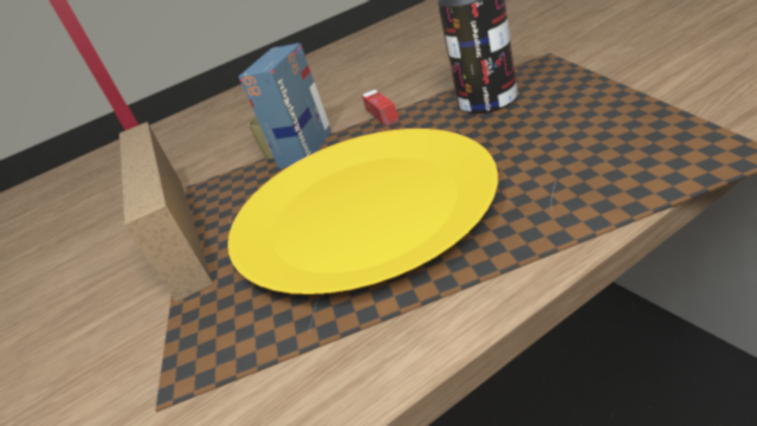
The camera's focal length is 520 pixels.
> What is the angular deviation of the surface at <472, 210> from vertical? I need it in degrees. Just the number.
68
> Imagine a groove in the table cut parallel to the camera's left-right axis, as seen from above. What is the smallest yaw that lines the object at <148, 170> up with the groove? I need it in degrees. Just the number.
64
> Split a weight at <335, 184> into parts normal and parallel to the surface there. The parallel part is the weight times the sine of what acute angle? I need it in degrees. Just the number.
0
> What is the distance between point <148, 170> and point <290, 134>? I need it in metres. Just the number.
0.15
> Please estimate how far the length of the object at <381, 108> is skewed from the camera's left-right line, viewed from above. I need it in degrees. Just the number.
69
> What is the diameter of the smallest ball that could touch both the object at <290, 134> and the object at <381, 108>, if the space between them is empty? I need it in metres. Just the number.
0.05
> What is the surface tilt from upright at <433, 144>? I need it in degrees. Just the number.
69
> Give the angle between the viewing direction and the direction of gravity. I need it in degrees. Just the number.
58
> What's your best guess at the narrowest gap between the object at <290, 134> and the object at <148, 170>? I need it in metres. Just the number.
0.11
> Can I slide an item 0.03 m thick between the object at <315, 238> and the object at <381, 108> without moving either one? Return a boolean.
True
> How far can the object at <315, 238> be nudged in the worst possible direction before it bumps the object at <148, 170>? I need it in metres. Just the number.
0.02
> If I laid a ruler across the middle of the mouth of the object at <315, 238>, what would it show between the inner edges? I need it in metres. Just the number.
0.24
